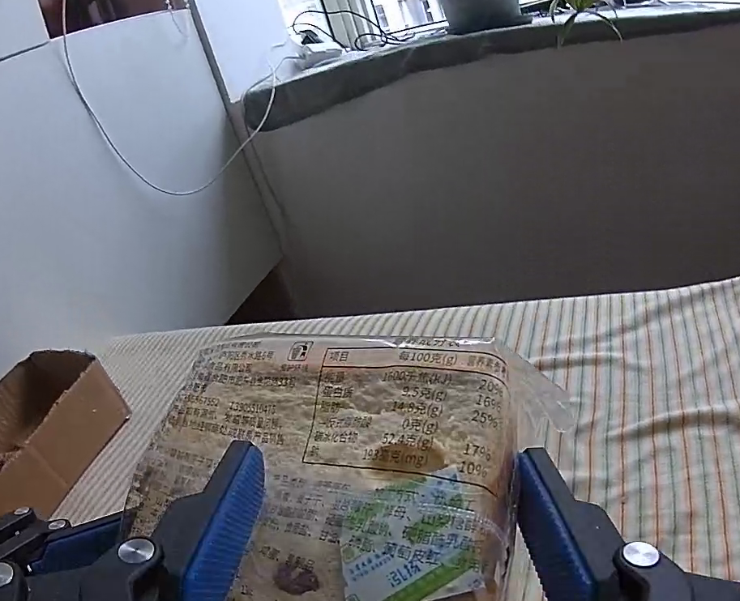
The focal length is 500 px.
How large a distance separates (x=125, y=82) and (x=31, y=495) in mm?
558

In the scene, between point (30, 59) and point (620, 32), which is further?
point (620, 32)

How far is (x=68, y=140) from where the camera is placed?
519 millimetres

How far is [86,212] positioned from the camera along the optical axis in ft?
1.80

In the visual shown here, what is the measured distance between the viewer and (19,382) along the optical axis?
0.43m

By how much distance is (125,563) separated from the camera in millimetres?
68

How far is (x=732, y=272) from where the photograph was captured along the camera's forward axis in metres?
0.65

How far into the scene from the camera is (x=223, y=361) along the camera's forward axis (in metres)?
0.15

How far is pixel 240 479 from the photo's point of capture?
99 mm

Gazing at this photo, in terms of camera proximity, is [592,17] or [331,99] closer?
[592,17]

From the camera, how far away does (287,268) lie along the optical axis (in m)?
0.96

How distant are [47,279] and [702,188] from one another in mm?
882

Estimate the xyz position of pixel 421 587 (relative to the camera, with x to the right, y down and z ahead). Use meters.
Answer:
(0.010, 0.059, 0.091)

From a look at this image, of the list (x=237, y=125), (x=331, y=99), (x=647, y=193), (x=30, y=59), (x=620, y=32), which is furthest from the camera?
(x=237, y=125)

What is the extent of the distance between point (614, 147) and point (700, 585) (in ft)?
2.26

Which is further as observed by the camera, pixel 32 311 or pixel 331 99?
pixel 331 99

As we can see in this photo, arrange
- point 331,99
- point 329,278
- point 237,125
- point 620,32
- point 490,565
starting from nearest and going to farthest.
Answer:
1. point 490,565
2. point 620,32
3. point 331,99
4. point 237,125
5. point 329,278

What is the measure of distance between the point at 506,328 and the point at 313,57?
84.7 centimetres

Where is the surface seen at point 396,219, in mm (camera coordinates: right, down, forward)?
(44, -133, 814)

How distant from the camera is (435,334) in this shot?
1.214 feet

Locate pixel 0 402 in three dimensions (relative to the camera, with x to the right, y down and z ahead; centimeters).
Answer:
(-38.5, 10.0, 40.7)

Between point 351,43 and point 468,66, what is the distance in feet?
2.14

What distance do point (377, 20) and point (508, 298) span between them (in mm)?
1005
